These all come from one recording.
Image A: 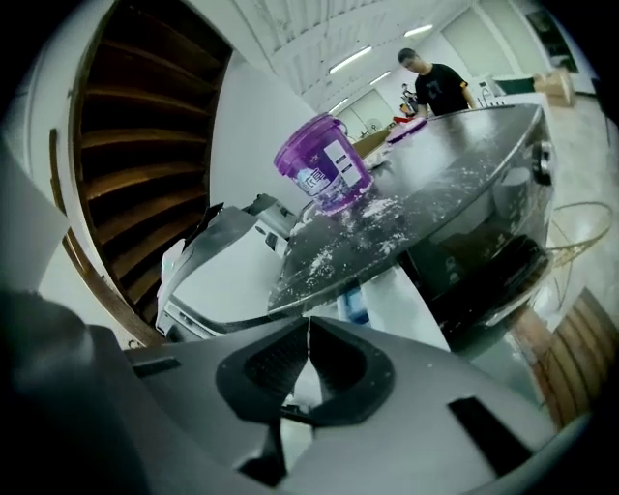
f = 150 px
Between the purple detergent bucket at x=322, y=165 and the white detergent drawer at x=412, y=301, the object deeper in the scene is the purple detergent bucket.
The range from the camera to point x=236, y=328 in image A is 40.6 cm.
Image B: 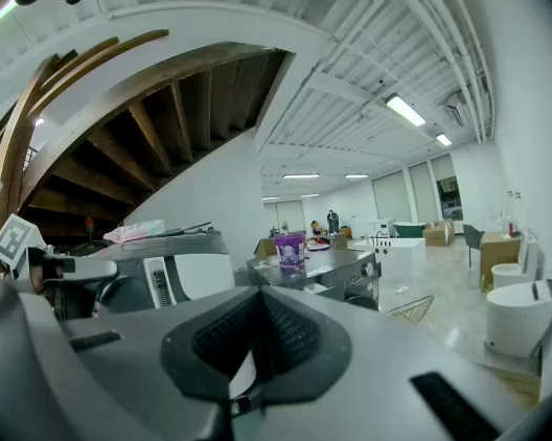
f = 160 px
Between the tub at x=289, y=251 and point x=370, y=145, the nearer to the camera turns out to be the tub at x=289, y=251.
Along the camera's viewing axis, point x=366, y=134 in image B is 274.1 cm out.
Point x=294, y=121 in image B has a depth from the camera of 221.2 cm.
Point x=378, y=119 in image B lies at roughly 224.2 cm from the camera.
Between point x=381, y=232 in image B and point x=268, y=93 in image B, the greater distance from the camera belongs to point x=381, y=232 in image B.
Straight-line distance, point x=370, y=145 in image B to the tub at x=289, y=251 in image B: 383.2 cm.
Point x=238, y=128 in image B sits 184.5 cm from the camera.
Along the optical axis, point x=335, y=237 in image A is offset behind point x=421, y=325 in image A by 12.4 cm.
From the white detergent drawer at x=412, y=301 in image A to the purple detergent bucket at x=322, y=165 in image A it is 23.9 cm.
